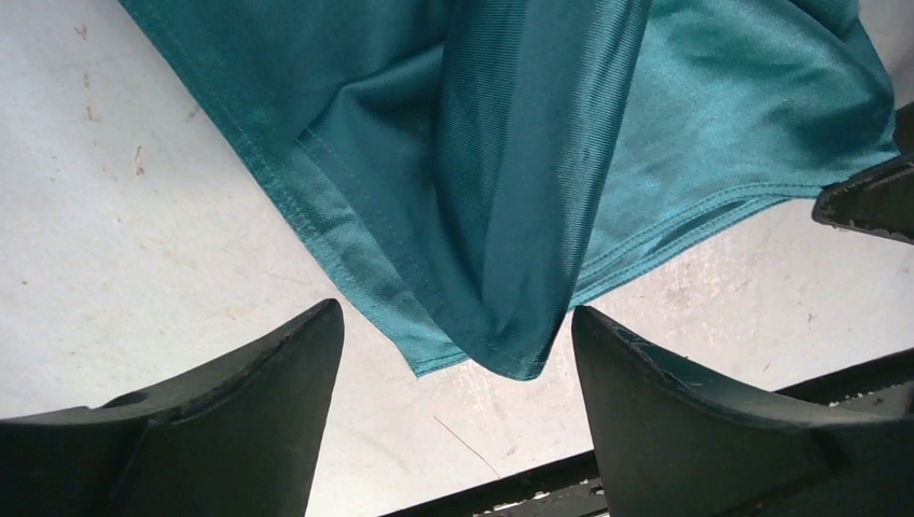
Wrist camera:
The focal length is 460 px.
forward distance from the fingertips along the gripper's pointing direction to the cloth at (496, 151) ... 25 mm.
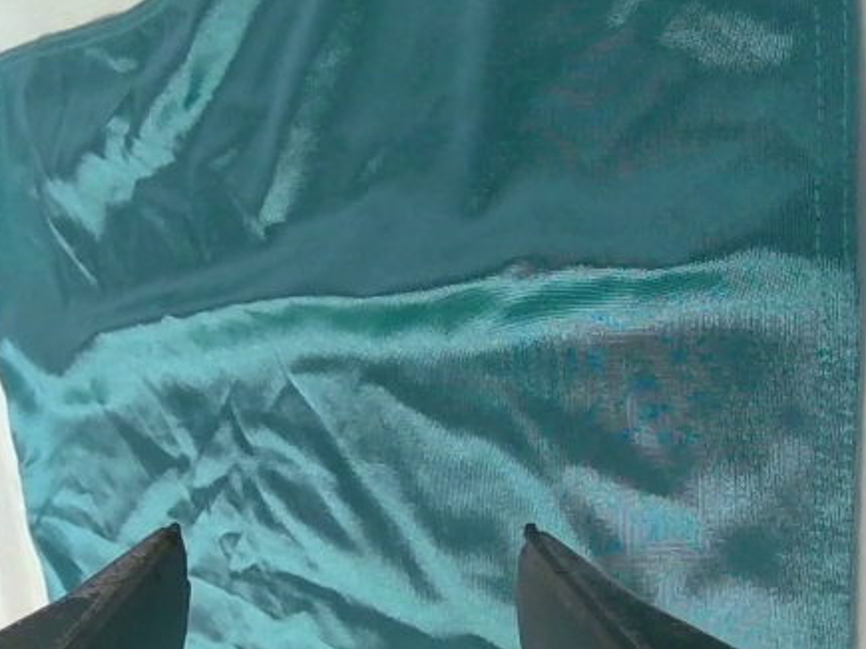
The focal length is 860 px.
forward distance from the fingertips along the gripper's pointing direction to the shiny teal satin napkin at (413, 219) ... 120 mm.
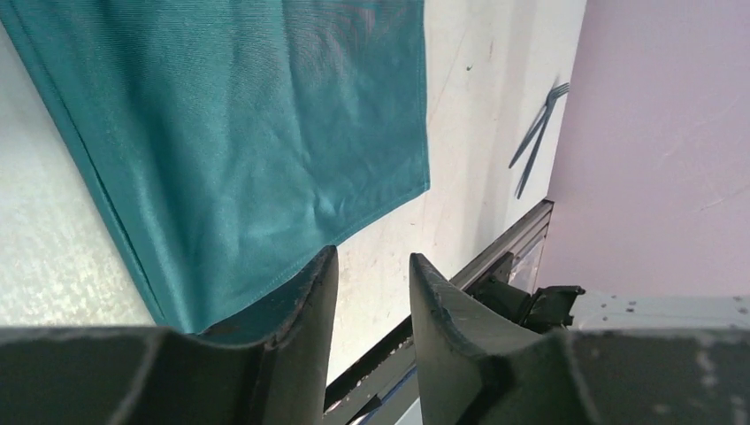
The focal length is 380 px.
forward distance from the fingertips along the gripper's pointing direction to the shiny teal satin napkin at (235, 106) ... 84 mm.
